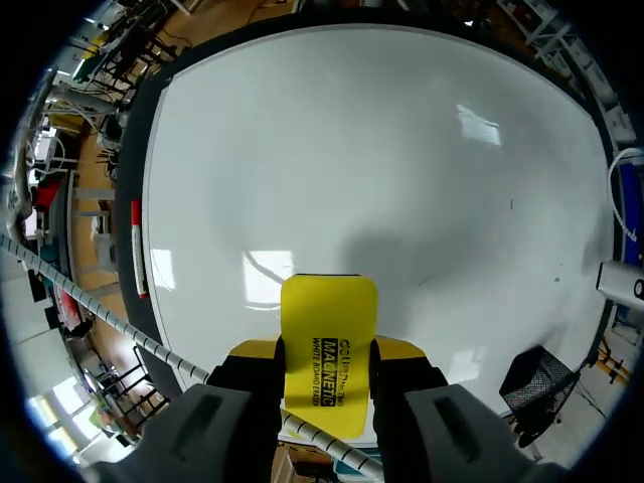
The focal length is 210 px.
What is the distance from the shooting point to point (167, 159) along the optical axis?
199mm

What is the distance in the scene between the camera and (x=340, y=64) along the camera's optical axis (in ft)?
0.536

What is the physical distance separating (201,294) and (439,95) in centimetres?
33.7

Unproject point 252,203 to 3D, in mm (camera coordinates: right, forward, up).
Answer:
(-71, 189, 40)

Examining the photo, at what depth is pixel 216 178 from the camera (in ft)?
0.629

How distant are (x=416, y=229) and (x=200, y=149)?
0.792ft

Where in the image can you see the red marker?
(137, 246)

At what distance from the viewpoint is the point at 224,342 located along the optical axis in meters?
0.210

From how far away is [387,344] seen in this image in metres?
0.087

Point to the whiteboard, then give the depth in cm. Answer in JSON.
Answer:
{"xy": [382, 161], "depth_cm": 17.1}

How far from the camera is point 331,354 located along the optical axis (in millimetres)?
89

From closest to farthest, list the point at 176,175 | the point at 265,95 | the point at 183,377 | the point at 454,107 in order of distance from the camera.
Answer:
the point at 454,107, the point at 265,95, the point at 176,175, the point at 183,377

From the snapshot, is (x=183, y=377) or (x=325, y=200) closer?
(x=325, y=200)

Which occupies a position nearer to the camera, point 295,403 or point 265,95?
point 295,403

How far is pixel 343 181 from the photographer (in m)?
0.177

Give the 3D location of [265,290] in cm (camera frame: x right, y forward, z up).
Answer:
(-6.0, 19.6, -4.2)

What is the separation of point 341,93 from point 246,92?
10.8cm

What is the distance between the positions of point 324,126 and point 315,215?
85mm

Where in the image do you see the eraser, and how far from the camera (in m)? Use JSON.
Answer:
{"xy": [328, 347], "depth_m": 0.090}

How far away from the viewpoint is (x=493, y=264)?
0.541 feet
